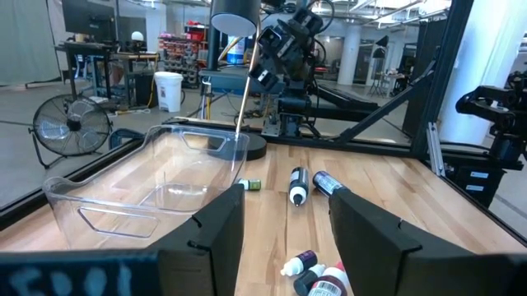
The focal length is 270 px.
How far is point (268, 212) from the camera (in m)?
0.431
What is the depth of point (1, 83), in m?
3.502
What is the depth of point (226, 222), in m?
0.072
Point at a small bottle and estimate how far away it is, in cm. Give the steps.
Position in the image: (302, 262)
Opposite edges: (281, 273), (315, 255)
Apparent size = √((315 − 281)² + (273 − 255)²) = 38 px
Physical size ≈ 4.7 cm
Distance from the camera = focal length × physical size / apparent size = 270 × 4.7 / 38 = 33.4 cm
